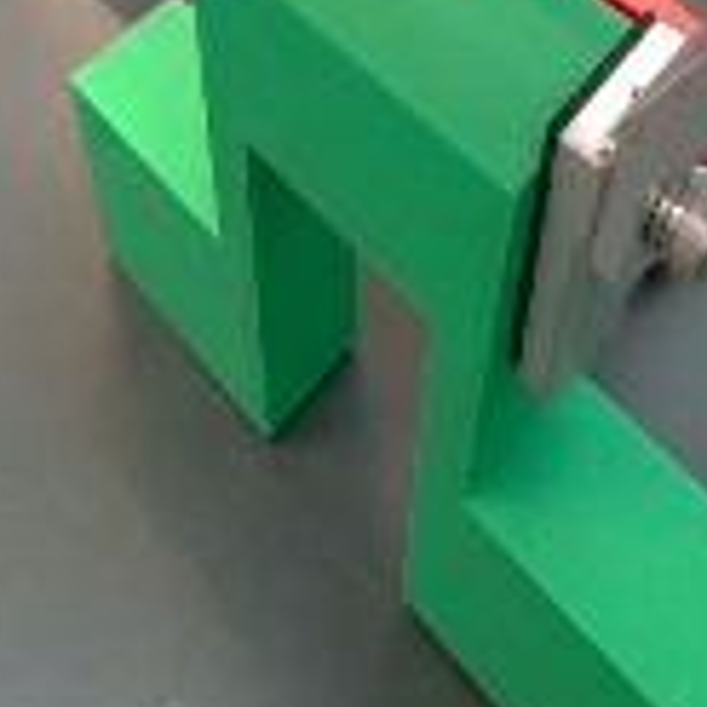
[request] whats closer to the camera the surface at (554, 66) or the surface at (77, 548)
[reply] The surface at (554, 66)
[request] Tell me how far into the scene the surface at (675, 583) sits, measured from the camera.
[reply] Approximately 14.8 cm
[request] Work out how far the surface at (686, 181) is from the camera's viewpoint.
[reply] Approximately 10.6 cm
